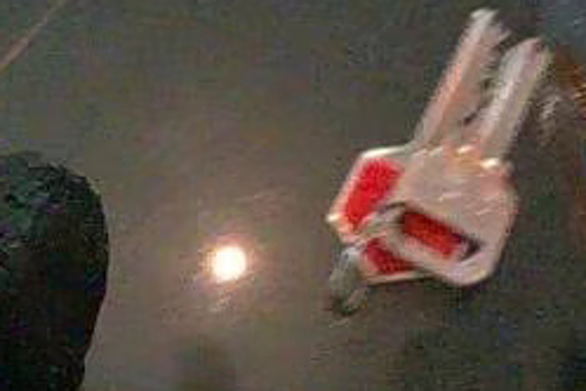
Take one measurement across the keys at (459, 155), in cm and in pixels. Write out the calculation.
Physical size ≈ 5.1 cm
Edge pixels: (386, 283), (525, 40)
Size in the image = √((525 − 386)² + (283 − 40)²) = 280 px
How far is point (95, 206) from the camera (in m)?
0.10
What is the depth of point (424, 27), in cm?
19.5
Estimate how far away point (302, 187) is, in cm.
18.4
